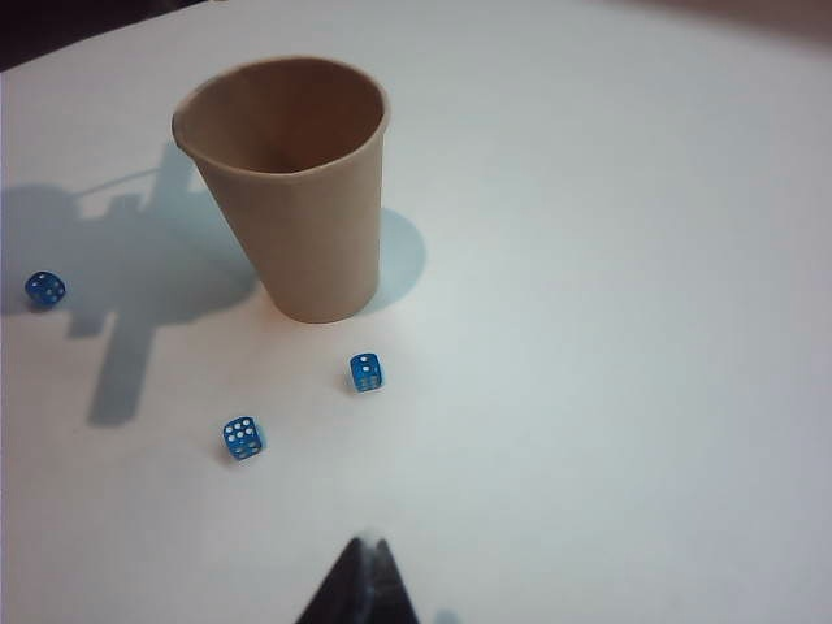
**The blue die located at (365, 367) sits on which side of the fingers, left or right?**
left

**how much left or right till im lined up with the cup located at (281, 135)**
0.056 metres left

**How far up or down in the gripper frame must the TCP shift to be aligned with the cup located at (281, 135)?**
0.012 metres up

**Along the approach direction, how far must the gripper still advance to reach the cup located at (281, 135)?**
0.193 metres

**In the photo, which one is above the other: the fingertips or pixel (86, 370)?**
pixel (86, 370)

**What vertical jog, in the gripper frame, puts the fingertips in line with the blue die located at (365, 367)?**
0.065 metres down

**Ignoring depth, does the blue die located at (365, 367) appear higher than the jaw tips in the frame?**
yes

